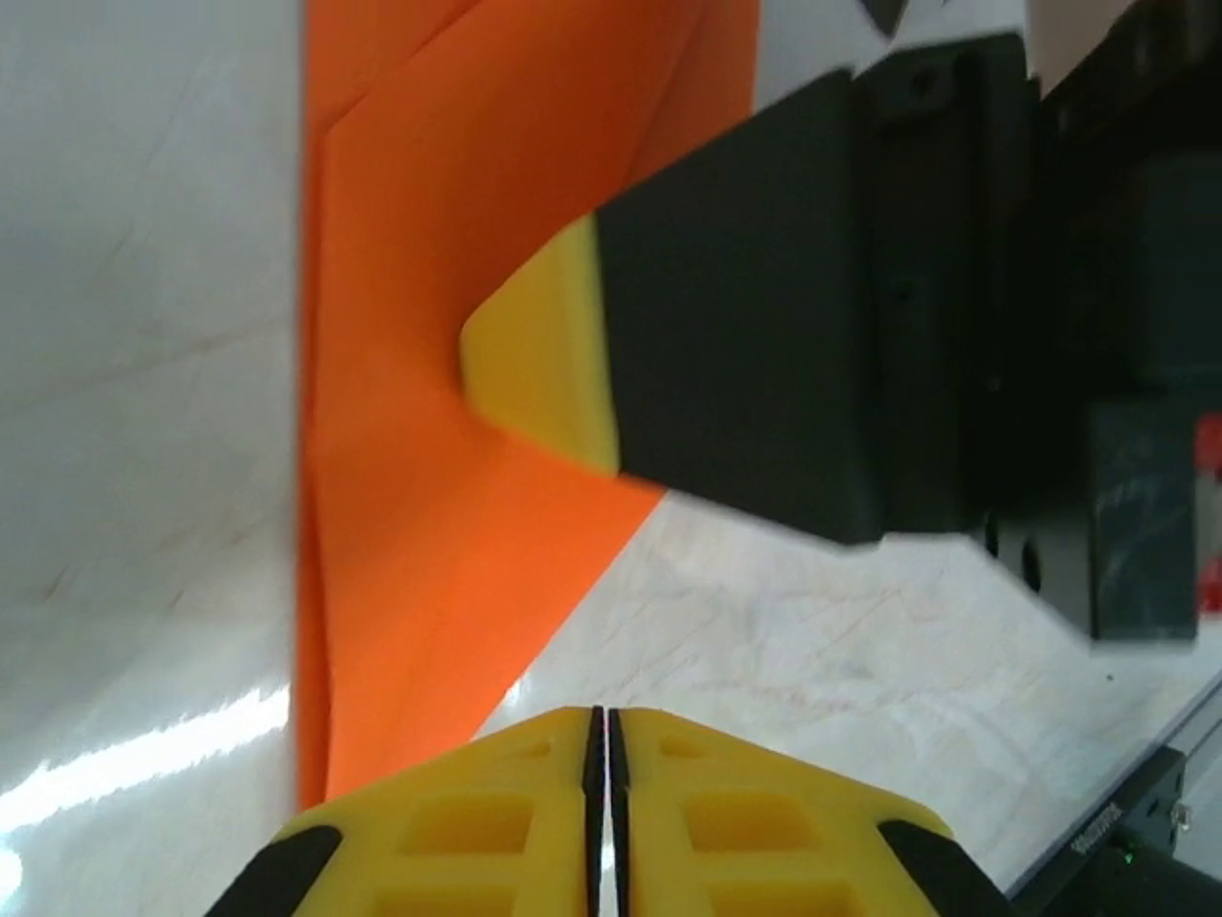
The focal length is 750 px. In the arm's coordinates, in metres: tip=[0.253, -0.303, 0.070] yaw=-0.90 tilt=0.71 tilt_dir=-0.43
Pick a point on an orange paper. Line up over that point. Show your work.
Orange paper: at (468, 125)
Going straight down, the gripper lands at: (424, 623)
Gap right in the picture ≈ 0.011 m
Gap up in the picture ≈ 0.086 m
Picture right, in the arm's axes = (cos(yaw), sin(yaw)) = (cos(-0.90), sin(-0.90)) = (0.622, -0.783)
Picture up, in the arm's axes = (-sin(yaw), cos(yaw)) = (0.783, 0.622)
Move = gap right × picture right + gap up × picture up = 0.011 × (0.622, -0.783) + 0.086 × (0.783, 0.622) = (0.074, 0.045) m
Target = tip + move = (0.253, -0.303) + (0.074, 0.045) = (0.327, -0.258) m
Length of the move = √(0.074² + 0.045²) = 0.087 m
Lined up already (within 0.02 m)? 0.087 ≥ 0.02, so no
